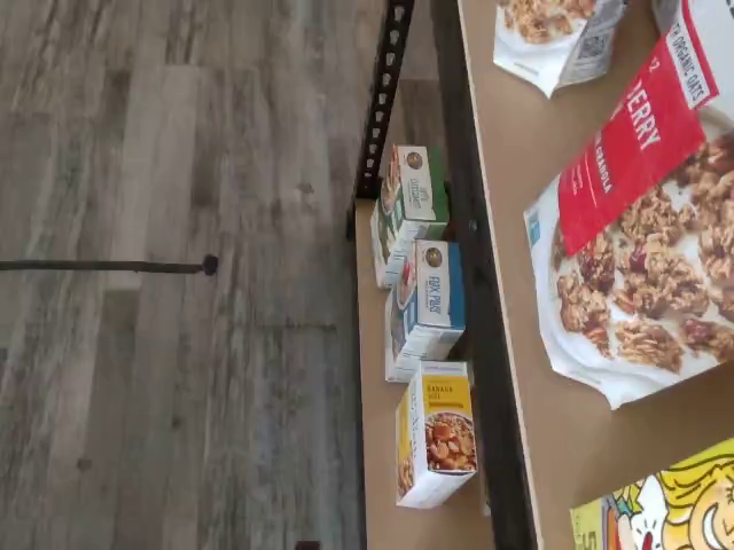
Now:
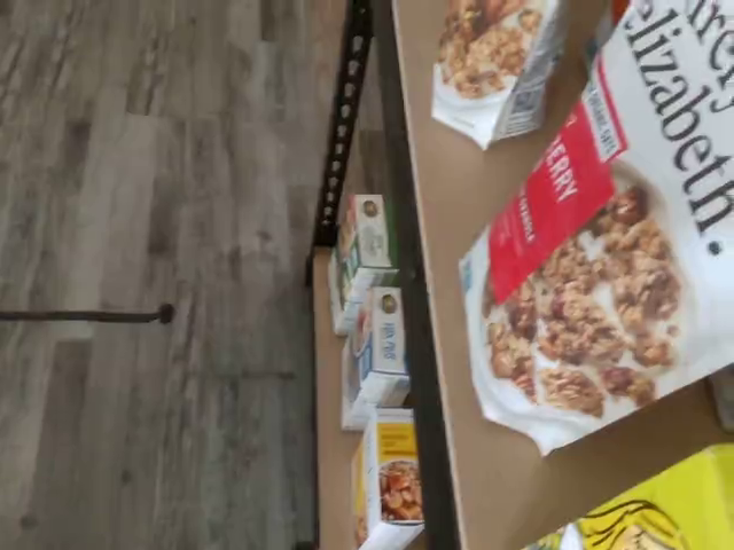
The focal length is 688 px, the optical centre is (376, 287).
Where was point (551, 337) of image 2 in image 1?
[628, 290]
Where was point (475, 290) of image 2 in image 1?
[543, 242]
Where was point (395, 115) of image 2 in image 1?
[453, 61]
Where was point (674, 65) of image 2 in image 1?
out of view
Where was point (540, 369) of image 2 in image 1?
[616, 323]
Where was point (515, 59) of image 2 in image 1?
[585, 1]
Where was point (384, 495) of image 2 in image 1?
[431, 445]
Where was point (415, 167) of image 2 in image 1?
[477, 116]
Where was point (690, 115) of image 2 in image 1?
out of view
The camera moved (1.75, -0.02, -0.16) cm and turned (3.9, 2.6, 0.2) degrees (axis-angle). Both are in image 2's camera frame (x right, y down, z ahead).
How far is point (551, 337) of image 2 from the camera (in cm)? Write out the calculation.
In image 1: (628, 290)
Lens distortion: small
With the camera's turn undone = (628, 290) rotated by (-3.9, -2.6, -0.2) degrees = (594, 336)
Disparity in x = 594 - 551 = 43 px
Pixels from centre = 594 - 376 = 218 px
Depth = (focal length * move right - pixels from centre * move ahead) / disparity = (688 * 1.75 - 218 * (-0.16)) / 43 = (1204 - (-34.88)) / 43 = 1238.88 / 43 = 28.8 cm
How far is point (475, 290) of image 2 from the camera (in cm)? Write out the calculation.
In image 1: (543, 242)
Lens distortion: small
With the camera's turn undone = (543, 242) rotated by (-3.9, -2.6, -0.2) degrees = (510, 289)
Disparity in x = 510 - 475 = 35 px
Pixels from centre = 510 - 376 = 134 px
Depth = (focal length * move right - pixels from centre * move ahead) / disparity = (688 * 1.75 - 134 * (-0.16)) / 35 = (1204 - (-21.44)) / 35 = 1225.44 / 35 = 35.0 cm
